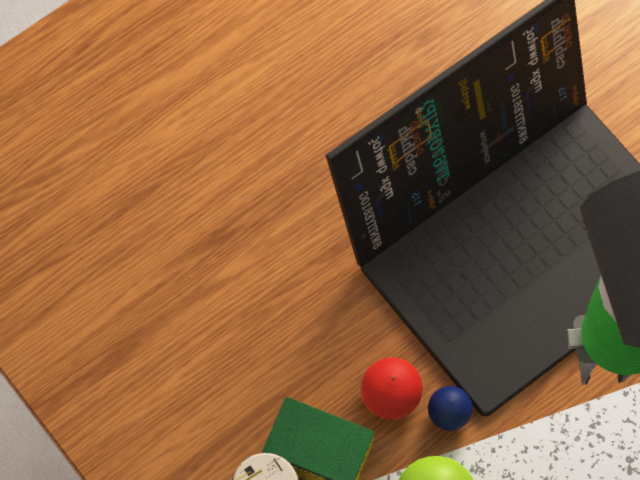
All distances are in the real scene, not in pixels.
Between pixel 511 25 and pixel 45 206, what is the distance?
0.525m

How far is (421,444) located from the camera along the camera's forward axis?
207.4 cm

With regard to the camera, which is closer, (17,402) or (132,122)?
(132,122)

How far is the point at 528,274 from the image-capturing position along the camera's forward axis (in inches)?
83.75

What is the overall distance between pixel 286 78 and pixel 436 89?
255mm

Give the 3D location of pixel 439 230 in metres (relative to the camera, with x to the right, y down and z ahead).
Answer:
(0.124, -0.010, 2.144)

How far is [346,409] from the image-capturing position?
2.087 meters

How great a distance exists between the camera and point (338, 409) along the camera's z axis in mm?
2087

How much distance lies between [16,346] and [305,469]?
329mm

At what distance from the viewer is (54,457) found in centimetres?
298.6

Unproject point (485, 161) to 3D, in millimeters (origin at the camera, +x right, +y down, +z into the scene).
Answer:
(172, -82, 2147)

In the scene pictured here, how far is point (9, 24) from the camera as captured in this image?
3.237 m

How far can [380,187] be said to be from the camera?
2.060m

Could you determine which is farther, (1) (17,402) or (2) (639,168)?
(1) (17,402)

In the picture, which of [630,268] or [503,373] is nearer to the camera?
[630,268]

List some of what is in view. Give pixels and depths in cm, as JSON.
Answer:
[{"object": "laptop", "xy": [486, 205], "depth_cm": 215.6}]

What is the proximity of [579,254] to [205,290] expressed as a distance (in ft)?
1.277

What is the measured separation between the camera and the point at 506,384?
2.085m
